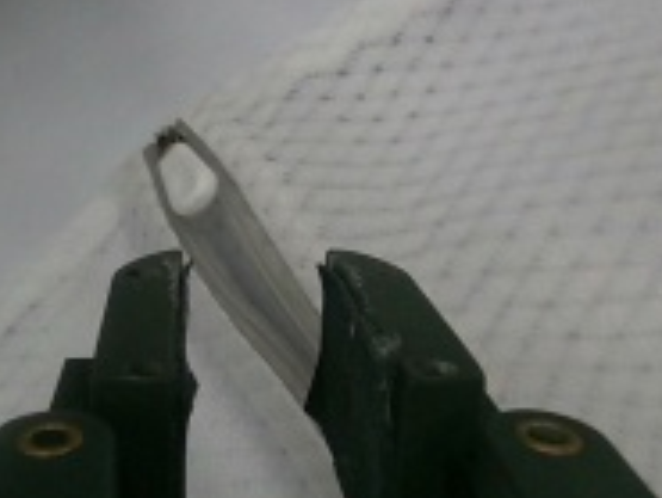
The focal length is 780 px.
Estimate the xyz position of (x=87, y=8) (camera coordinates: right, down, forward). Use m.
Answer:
(-0.067, -0.066, 0.209)

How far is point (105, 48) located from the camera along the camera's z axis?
20.2 cm

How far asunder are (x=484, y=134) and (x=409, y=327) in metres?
0.094

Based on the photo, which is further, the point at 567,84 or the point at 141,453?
the point at 567,84

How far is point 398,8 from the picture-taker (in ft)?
0.622

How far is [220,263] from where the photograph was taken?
0.162 m

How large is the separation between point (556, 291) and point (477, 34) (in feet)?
0.211

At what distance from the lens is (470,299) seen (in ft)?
0.496

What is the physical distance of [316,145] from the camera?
0.174m

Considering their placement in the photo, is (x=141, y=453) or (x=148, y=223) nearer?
(x=141, y=453)

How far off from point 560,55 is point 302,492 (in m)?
0.104

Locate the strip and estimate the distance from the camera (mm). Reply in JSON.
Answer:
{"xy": [223, 231], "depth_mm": 164}

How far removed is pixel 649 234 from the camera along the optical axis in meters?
0.152

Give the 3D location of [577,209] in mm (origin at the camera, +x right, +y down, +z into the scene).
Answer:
(45, -7, 156)

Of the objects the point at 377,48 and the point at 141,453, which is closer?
the point at 141,453

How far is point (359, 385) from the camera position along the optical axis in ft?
0.276

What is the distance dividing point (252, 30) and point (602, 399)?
0.120m

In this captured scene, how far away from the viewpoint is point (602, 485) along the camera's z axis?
0.066 meters
